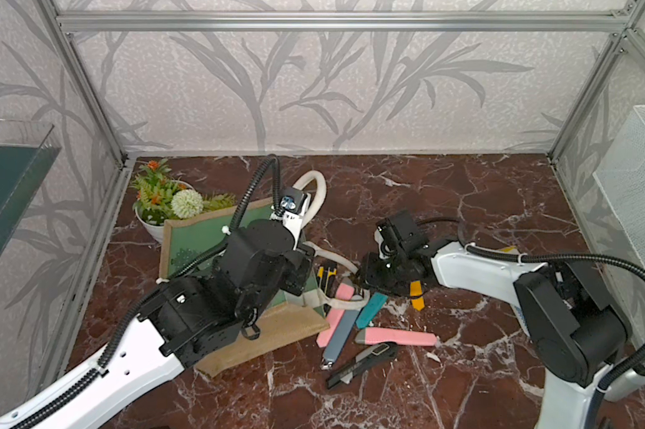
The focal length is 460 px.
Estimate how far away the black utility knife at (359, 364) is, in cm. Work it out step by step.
Actual size ≈ 15.3 cm
Edges: (324, 385), (394, 343)
Apparent size = √((394 - 324)² + (385 - 343)²) = 82 px
Depth = focal length × actual size / apparent size = 460 × 15.3 / 82 = 85.8 cm
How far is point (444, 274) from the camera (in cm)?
69.0
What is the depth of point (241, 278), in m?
0.483
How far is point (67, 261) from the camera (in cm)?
104.0
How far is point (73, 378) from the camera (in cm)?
43.3
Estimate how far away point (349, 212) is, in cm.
111.4
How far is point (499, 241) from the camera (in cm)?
105.9
